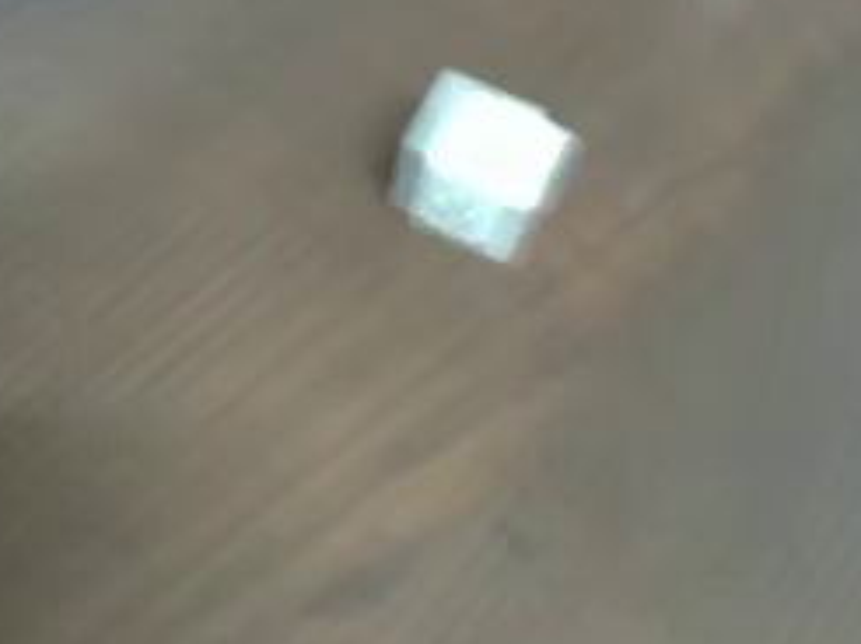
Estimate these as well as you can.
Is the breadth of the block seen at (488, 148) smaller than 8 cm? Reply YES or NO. YES
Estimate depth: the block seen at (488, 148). 11.8 in
